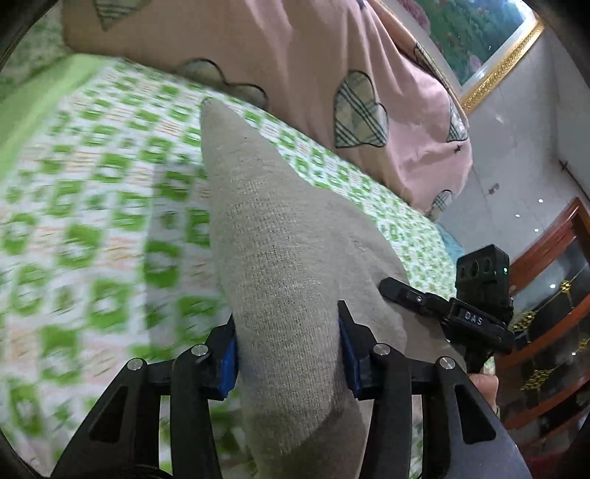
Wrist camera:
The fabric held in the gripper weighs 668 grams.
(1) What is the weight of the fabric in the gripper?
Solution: 668 grams
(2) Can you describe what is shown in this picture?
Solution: A black two-fingered gripper is holding up a greyish-beige piece of fabric over a bed with a patterned sheet, with another black gripper and a pink cloth with heart shapes nearby.
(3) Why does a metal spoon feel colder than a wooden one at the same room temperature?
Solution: Metal conducts heat away from your hand faster than wood does.
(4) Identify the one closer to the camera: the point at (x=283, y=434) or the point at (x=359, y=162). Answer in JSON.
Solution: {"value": "point at (x=283, y=434)"}
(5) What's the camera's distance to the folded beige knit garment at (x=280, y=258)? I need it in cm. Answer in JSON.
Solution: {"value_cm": 10.6}
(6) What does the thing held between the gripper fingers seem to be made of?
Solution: It seems to be made of soft knitted fabric.
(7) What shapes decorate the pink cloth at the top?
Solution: Plaid hearts
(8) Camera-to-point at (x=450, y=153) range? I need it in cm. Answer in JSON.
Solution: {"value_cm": 61.1}
